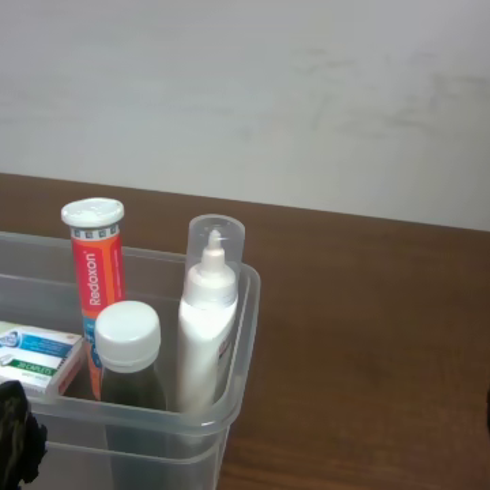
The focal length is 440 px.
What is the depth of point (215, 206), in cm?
61.7
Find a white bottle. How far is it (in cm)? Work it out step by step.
Position in the image: (207, 308)
Endpoints: (180, 319), (231, 324)
Size in the image = √((231 - 180)² + (324 - 319)²) = 51 px
Physical size ≈ 2.8 cm
Distance from the camera = focal length × physical size / size in the image = 440 × 2.8 / 51 = 24.2 cm
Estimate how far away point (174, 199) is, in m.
0.627
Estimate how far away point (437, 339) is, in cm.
39.4
